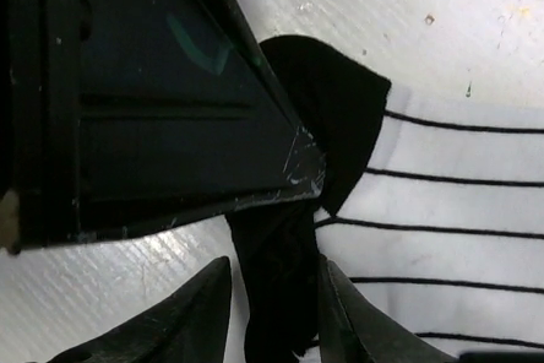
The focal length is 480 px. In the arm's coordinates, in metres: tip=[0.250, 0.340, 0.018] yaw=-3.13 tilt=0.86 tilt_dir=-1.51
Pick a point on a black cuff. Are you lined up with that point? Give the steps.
Black cuff: at (337, 97)
Going straight down, the gripper lands at: (272, 271)
Gap right in the image ≈ 0.021 m
Gap up in the image ≈ 0.055 m
Image right, in the arm's axes = (cos(yaw), sin(yaw)) = (cos(-3.13), sin(-3.13)) = (-1.000, -0.012)
Image up, in the arm's axes = (-sin(yaw), cos(yaw)) = (0.012, -1.000)
Move = gap right * image right + gap up * image up = 0.021 * (-1.000, -0.012) + 0.055 * (0.012, -1.000) = (-0.020, -0.055) m
Target = tip + move = (0.250, 0.340) + (-0.020, -0.055) = (0.230, 0.285) m
Length of the move = sqrt((-0.020)^2 + (-0.055)^2) = 0.059 m
Lined up (within 0.02 m)? 0.059 >= 0.02, so no
